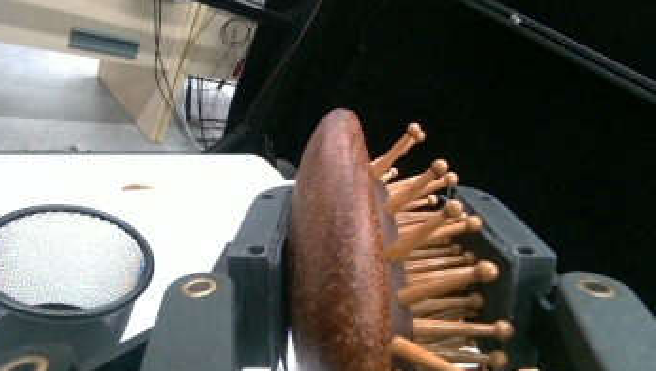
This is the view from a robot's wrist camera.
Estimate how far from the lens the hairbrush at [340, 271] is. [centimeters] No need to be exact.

7 centimeters.

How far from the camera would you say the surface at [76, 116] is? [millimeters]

1605 millimeters.

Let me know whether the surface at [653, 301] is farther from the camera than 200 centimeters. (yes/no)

No.

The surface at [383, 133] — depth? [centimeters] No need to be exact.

144 centimeters.

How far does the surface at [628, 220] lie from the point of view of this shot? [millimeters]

996 millimeters.

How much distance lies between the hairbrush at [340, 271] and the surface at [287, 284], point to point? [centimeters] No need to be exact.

2 centimeters.

